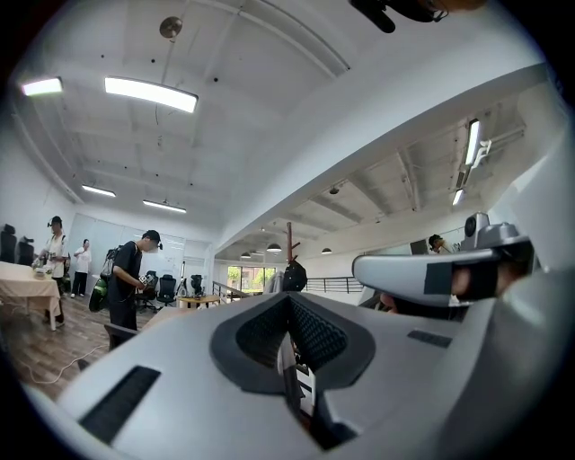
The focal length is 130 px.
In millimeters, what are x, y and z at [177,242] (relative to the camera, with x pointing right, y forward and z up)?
(-3650, 3742, -507)

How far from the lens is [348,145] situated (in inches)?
38.27

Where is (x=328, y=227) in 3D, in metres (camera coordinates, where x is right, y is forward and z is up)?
(1.881, 6.099, -0.040)

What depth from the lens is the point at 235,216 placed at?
3.130 meters

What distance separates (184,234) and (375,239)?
756.0 cm

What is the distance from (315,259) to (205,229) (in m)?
5.256

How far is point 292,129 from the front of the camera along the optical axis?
69.15 inches

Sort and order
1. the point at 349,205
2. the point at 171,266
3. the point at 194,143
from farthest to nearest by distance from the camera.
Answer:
the point at 349,205, the point at 171,266, the point at 194,143

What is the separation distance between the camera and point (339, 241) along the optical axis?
634.5 cm

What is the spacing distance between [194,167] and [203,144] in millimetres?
841

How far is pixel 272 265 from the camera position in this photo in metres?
6.311

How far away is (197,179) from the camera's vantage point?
3.200 m

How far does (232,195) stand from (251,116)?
2.350m

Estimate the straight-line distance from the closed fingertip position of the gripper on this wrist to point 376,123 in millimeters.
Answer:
1289

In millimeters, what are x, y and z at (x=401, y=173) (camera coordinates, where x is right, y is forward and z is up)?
(3023, 2845, 1417)

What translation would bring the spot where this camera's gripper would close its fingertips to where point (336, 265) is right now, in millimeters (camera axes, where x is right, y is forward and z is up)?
(2327, 6025, -1802)

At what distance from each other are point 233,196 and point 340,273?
18.238 feet

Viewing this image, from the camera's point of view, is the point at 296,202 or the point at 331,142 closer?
the point at 331,142

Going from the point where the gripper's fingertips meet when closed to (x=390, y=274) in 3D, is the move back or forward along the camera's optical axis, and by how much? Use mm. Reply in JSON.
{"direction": "back", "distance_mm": 34}

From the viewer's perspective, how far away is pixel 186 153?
236.5cm

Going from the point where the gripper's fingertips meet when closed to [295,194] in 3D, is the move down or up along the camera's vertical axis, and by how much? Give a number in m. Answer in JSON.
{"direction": "up", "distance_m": 0.414}

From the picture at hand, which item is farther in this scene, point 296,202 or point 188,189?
point 188,189

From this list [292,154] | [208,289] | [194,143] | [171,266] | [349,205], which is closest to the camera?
[292,154]

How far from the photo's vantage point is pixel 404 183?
3.111m

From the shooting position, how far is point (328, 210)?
4.971 m

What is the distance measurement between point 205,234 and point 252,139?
3642mm

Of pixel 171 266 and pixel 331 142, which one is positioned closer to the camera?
pixel 331 142
